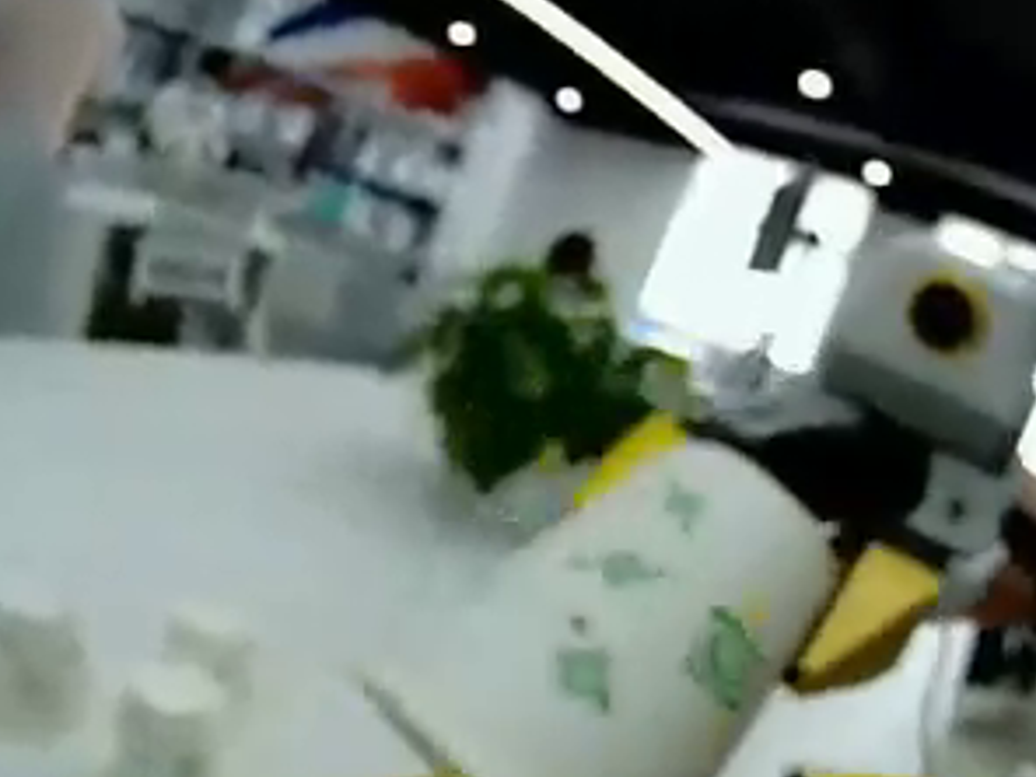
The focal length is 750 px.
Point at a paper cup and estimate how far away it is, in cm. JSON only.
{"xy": [589, 691], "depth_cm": 12.1}
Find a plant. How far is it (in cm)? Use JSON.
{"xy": [533, 376], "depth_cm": 76.4}
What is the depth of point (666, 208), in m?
6.092
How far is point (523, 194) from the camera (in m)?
6.645
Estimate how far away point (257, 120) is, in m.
4.417
